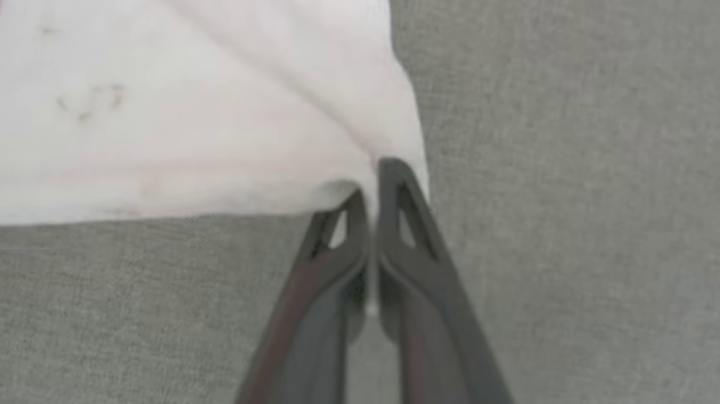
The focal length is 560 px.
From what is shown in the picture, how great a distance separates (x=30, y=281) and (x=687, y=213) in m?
0.227

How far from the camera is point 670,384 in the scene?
217 mm

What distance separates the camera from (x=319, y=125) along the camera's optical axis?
0.152 metres

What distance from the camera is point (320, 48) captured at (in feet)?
0.517

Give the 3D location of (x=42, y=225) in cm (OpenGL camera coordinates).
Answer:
(-9.3, -0.7, -16.4)

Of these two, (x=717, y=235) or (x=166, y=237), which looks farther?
(x=717, y=235)

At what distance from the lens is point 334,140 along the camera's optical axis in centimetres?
15.1

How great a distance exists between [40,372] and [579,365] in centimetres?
17.9

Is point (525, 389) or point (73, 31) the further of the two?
point (525, 389)

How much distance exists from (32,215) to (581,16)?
189 mm

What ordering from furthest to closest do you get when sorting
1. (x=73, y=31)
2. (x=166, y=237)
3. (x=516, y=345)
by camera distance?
(x=516, y=345), (x=166, y=237), (x=73, y=31)

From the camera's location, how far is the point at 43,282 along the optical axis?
0.550ft

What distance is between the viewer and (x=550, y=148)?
0.195 metres

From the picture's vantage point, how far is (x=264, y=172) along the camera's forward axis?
155 mm

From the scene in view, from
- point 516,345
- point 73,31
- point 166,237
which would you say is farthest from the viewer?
point 516,345

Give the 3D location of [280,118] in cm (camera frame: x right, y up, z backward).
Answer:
(-2.2, 2.3, -15.3)

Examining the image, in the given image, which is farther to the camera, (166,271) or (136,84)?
(166,271)

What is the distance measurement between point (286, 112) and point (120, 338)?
0.087m

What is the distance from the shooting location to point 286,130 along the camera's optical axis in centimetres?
15.3

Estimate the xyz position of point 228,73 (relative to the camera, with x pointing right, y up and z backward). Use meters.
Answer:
(-0.037, 0.036, -0.153)

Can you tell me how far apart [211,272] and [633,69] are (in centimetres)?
16.5

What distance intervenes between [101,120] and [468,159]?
0.376 feet

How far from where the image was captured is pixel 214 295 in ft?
0.581
